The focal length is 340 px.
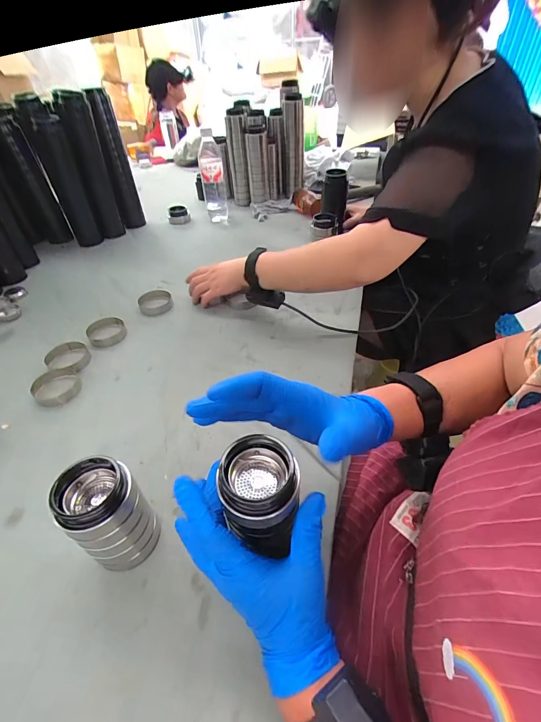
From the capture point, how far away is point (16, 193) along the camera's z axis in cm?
85.5

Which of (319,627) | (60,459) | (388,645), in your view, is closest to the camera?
(319,627)

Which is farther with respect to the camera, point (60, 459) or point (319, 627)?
point (60, 459)

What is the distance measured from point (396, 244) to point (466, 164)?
16.5 centimetres

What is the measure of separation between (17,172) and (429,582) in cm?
112.2

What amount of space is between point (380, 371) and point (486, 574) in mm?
1005

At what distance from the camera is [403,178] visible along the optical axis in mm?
495

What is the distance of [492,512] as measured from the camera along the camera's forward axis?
0.645 ft

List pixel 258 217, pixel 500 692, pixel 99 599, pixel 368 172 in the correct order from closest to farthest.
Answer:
1. pixel 500 692
2. pixel 99 599
3. pixel 258 217
4. pixel 368 172

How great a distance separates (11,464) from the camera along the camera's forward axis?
428 millimetres

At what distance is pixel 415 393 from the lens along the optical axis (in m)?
0.33

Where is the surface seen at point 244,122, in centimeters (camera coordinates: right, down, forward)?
(-7.5, -68.4, 96.9)

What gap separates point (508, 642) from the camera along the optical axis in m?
0.16

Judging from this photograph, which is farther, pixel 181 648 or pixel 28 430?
pixel 28 430

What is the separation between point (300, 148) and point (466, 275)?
0.62m

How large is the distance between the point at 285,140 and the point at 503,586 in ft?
3.71

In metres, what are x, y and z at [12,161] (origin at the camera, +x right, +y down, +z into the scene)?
(-0.615, -0.476, 0.807)

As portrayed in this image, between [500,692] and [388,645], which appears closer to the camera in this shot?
[500,692]

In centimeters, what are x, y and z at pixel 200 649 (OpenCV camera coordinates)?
(-6.0, 24.5, 28.8)

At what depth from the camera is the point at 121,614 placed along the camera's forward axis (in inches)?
11.99

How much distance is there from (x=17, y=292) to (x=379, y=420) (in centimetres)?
81.2

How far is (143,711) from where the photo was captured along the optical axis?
258mm

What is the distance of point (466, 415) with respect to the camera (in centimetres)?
33.6
